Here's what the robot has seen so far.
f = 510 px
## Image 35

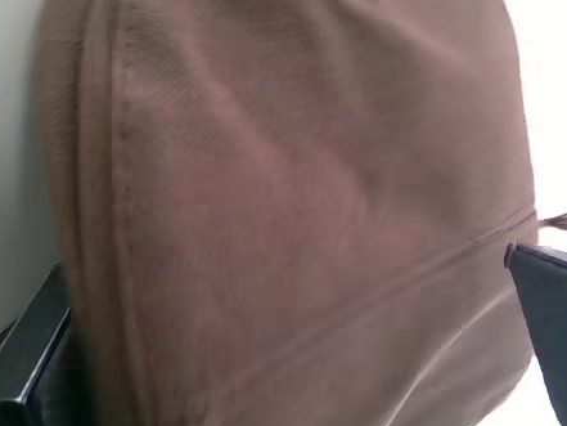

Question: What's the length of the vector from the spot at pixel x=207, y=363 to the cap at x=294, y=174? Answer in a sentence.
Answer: The straight-line distance between the spot at pixel x=207, y=363 and the cap at x=294, y=174 is 1.5 inches.

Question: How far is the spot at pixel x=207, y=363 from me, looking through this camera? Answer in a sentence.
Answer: The spot at pixel x=207, y=363 is at a depth of 2.8 inches.

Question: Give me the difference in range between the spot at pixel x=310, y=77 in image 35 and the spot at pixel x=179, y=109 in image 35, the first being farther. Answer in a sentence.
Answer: Compared with the spot at pixel x=179, y=109 in image 35, the spot at pixel x=310, y=77 in image 35 is farther from the lens by 1.0 inches.

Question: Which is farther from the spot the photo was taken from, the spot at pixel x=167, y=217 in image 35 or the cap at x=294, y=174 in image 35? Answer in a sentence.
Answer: Comparing the spot at pixel x=167, y=217 in image 35 with the cap at x=294, y=174 in image 35, the object at greater depth is the cap at x=294, y=174 in image 35.

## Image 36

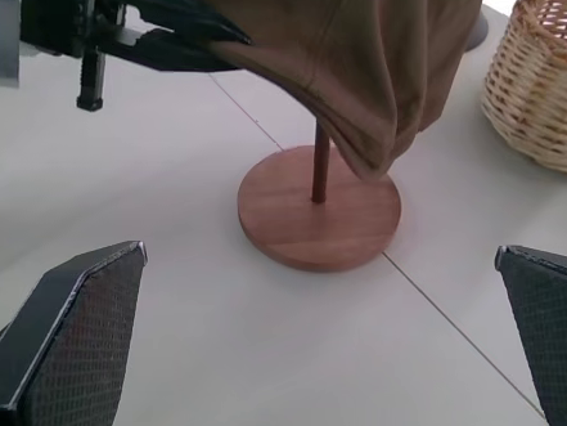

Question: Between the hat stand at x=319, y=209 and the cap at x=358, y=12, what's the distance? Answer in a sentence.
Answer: The actual distance between the hat stand at x=319, y=209 and the cap at x=358, y=12 is close to 8.1 inches.

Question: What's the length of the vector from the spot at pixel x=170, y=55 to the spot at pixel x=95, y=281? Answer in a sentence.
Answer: In the real scene, the spot at pixel x=170, y=55 and the spot at pixel x=95, y=281 are separated by 7.7 inches, point to point.

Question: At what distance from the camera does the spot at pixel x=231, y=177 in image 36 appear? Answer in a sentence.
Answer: The camera's distance to the spot at pixel x=231, y=177 in image 36 comes out to 18.5 inches.

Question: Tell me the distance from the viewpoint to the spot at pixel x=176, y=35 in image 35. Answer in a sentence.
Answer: The image puts the spot at pixel x=176, y=35 in image 35 at a depth of 3.1 inches.

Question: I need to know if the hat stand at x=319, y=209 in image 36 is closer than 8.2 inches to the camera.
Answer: no

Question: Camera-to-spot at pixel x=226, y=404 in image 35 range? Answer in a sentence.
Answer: The camera's distance to the spot at pixel x=226, y=404 in image 35 comes out to 2.9 inches.

